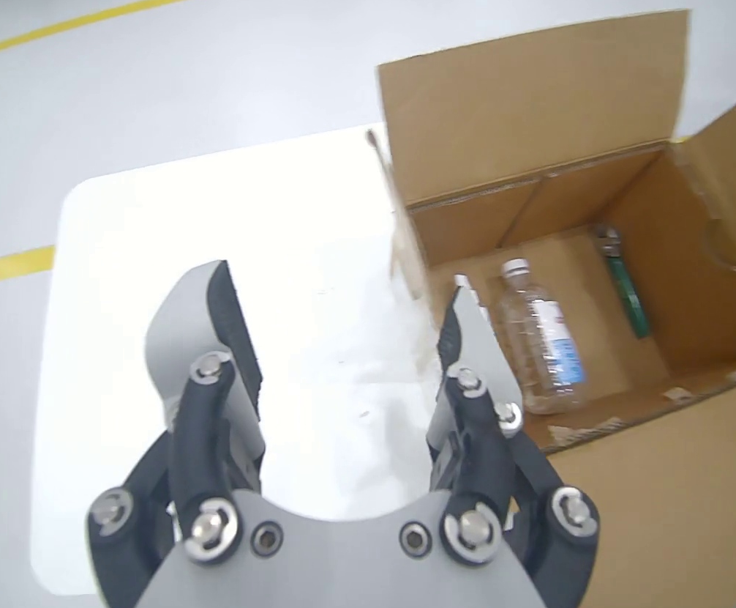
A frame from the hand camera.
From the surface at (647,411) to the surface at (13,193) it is two hundred centimetres.
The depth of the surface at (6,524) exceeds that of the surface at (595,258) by forty centimetres.
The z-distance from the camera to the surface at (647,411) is twenty-nine centimetres.
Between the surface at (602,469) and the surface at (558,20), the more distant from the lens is the surface at (558,20).
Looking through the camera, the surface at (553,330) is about thirty-nine centimetres away.
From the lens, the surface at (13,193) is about one hundred twenty-five centimetres away.
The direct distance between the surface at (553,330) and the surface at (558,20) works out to one hundred eighty-seven centimetres.
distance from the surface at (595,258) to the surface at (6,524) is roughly one hundred fifty-eight centimetres
